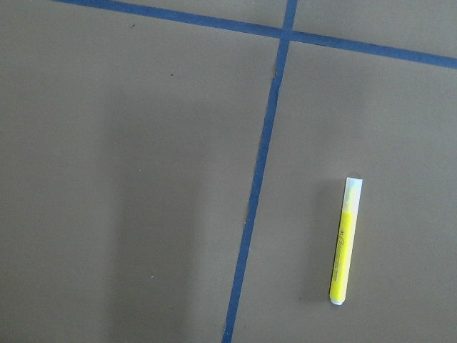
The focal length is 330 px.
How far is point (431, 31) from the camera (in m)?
0.333
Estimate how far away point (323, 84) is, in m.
0.341
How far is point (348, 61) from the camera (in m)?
0.339
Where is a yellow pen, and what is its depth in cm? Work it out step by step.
Position in the image: (353, 189)
Opposite edges: (336, 303), (354, 178)
Apparent size = sqrt((354 - 336)**2 + (303 - 178)**2) = 126 px
Physical size ~ 13.4 cm
Distance = focal length * physical size / apparent size = 330 * 13.4 / 126 = 35.1 cm
